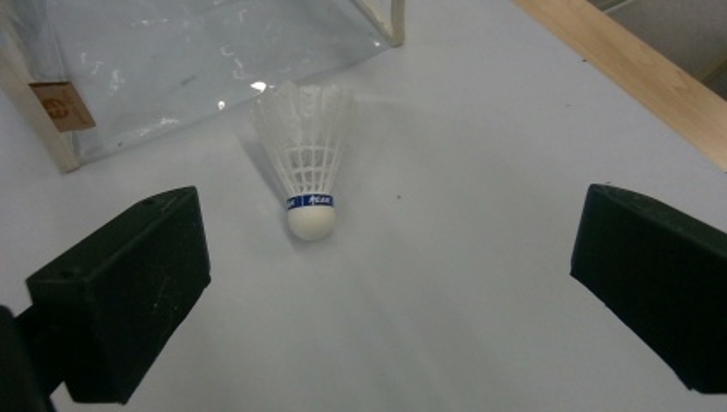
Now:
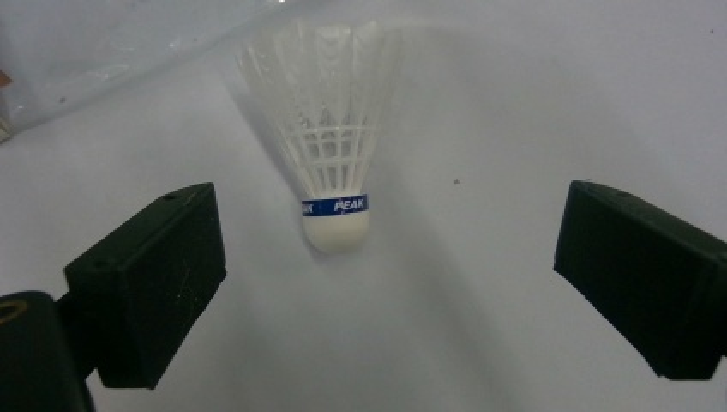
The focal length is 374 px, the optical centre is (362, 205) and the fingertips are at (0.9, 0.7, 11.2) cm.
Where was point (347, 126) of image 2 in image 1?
[318, 146]
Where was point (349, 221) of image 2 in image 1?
[319, 211]
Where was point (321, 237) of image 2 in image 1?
[299, 224]
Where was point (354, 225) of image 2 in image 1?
[323, 215]
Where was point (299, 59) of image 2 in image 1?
[288, 103]
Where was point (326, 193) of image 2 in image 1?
[303, 192]
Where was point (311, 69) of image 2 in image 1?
[295, 109]
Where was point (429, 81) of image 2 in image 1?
[379, 133]
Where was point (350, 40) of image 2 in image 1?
[320, 94]
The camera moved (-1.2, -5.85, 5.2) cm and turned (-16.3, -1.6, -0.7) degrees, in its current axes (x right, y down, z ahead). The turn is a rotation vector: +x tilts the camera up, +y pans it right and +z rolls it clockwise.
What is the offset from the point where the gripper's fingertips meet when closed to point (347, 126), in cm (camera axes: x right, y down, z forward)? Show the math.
In image 1: (318, 146)
Lens distortion: small
Corrected for the turn = (318, 146) rotated by (16.3, 1.6, 0.7) degrees = (327, 28)
Disparity in y = 28 - 126 = -98 px
Pixels from centre = 28 - 205 = -177 px
Depth = (focal length * move down - pixels from centre * move ahead) / disparity = (374 * (-5.85) - (-177) * 5.2) / (-98) = (-2187.9 - (-920.4)) / (-98) = -1267.5 / (-98) = 12.9 cm
Right of the camera = (x - centre x) * depth / focal length = (347 - 362) * 12.9 / 374 = -0.5 cm
Down from the camera = (y - centre y) * depth / focal length = (126 - 205) * 12.9 / 374 = -2.7 cm
Offset = (right, down, depth) - fingertips = (-0.5, -2.7, 12.9) - (0.9, 0.7, 11.2) = (-1.4, -3.4, 1.7) cm
If I closed now, would that point be between the fingertips? no
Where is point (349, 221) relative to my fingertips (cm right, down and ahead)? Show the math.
In image 1: (319, 211)
Lens distortion: small
Corrected for the turn = (319, 211) rotated by (16.3, 1.6, 0.7) degrees = (329, 102)
Disparity in y = 102 - 221 = -119 px
Pixels from centre = 102 - 205 = -103 px
Depth = (focal length * move down - pixels from centre * move ahead) / disparity = (374 * (-5.85) - (-103) * 5.2) / (-119) = (-2187.9 - (-535.6)) / (-119) = -1652.3 / (-119) = 13.9 cm
Right of the camera = (x - centre x) * depth / focal length = (349 - 362) * 13.9 / 374 = -0.5 cm
Down from the camera = (y - centre y) * depth / focal length = (221 - 205) * 13.9 / 374 = 0.6 cm
Offset = (right, down, depth) - fingertips = (-0.5, 0.6, 13.9) - (0.9, 0.7, 11.2) = (-1.4, -0.1, 2.7) cm
If I closed now, would that point be between the fingertips? no
